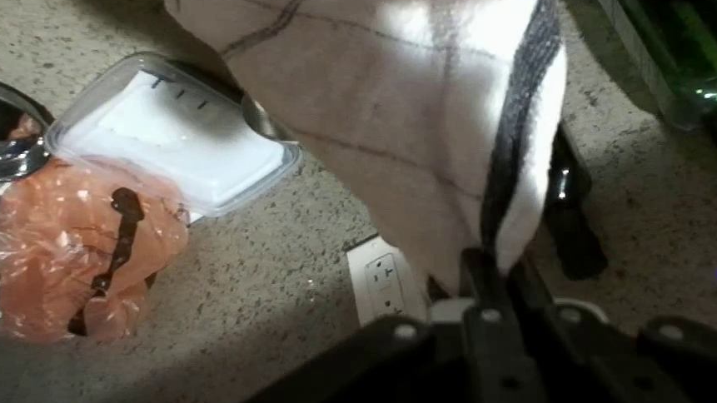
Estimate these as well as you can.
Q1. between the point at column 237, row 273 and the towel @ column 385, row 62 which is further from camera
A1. The point at column 237, row 273.

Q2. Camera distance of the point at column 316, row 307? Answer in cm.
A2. About 58.7 cm.

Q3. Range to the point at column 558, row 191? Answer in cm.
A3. About 43.0 cm.

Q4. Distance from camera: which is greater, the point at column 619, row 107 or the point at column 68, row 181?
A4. The point at column 68, row 181.

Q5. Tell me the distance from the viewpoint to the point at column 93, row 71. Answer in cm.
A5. About 54.6 cm.

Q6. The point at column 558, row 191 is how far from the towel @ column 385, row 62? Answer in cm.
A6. About 29.5 cm.

